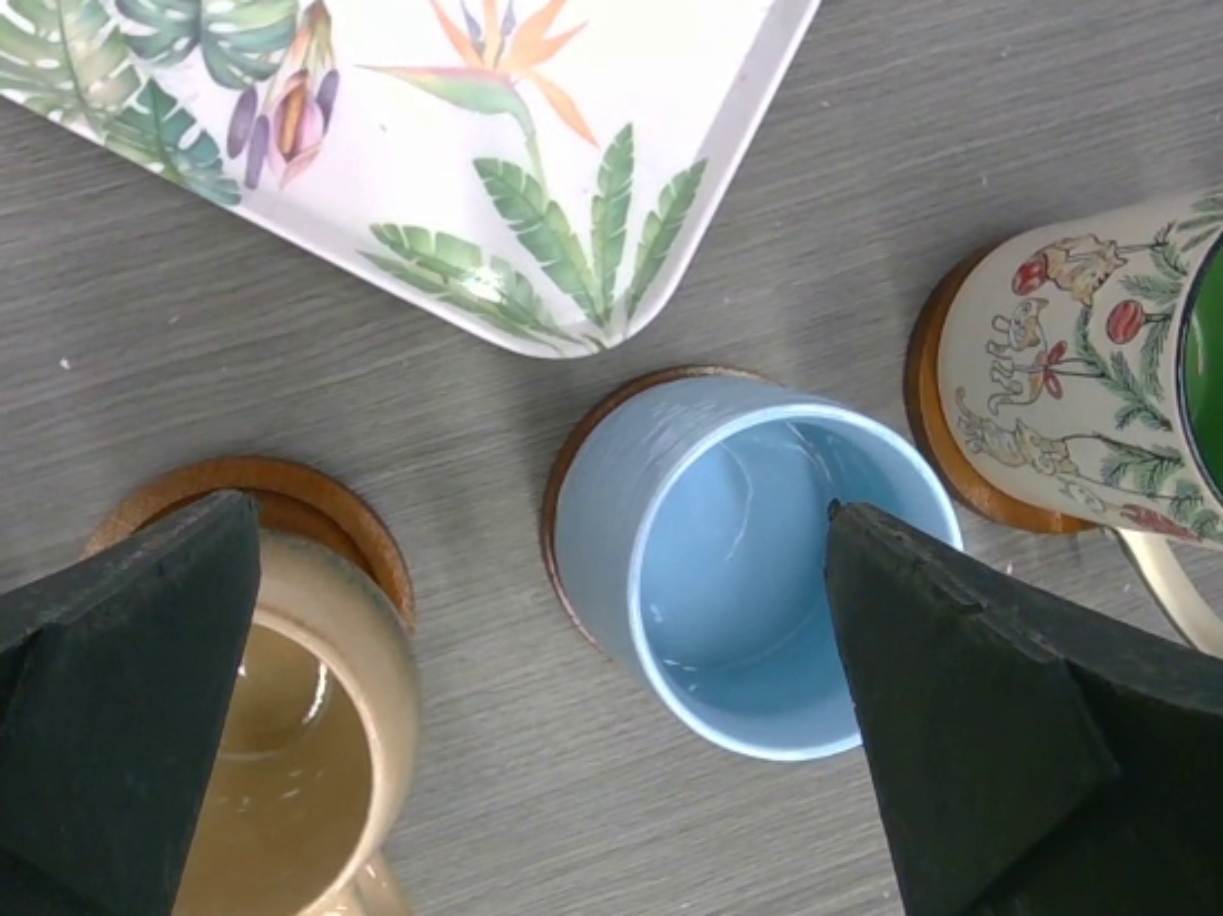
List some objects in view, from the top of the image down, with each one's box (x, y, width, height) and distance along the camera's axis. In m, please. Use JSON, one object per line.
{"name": "round wooden coaster", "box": [903, 249, 193, 285], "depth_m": 0.336}
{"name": "light blue cup", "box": [554, 376, 409, 384], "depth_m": 0.325}
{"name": "round wooden coaster", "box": [84, 456, 332, 173], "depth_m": 0.307}

